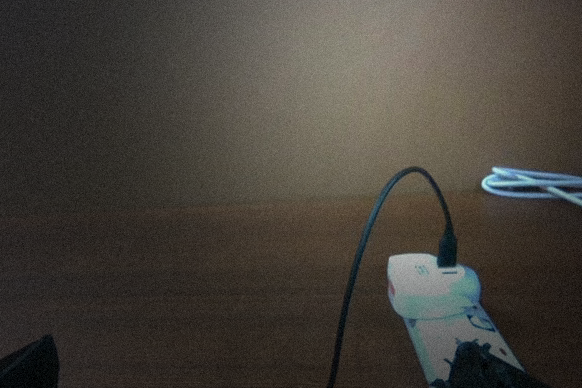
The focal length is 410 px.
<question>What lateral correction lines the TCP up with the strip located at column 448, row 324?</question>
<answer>Right by 153 mm</answer>
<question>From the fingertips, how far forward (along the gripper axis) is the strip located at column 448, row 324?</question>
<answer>185 mm</answer>
